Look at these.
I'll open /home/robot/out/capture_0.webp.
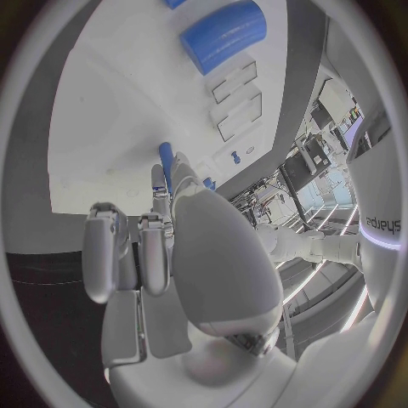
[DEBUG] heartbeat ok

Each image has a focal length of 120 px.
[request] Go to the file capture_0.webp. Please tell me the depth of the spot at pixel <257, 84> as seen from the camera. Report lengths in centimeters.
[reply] 11.0 centimetres
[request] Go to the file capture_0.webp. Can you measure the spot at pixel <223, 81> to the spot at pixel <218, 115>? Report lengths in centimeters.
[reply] 3.6 centimetres
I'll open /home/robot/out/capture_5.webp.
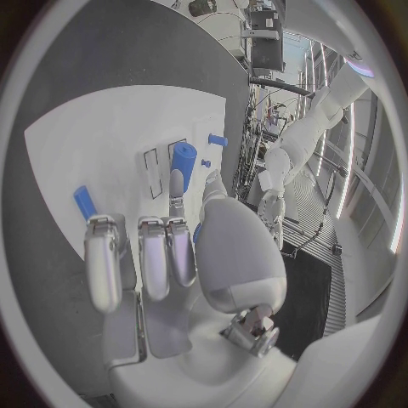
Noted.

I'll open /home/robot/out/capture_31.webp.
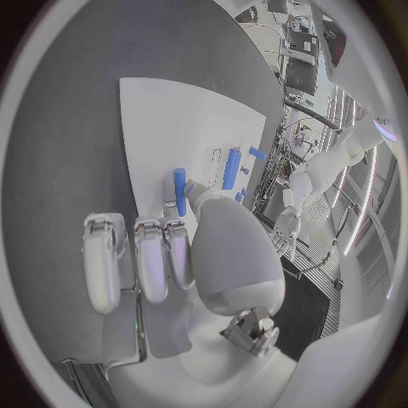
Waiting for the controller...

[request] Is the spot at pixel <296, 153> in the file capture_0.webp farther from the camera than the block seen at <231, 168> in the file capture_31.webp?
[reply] Yes
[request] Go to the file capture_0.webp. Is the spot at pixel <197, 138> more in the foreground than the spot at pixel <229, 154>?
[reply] Yes
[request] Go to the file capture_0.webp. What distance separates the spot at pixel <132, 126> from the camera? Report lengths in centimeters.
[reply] 10.0 centimetres
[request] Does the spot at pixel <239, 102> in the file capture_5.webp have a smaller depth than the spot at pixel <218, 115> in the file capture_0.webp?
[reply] No
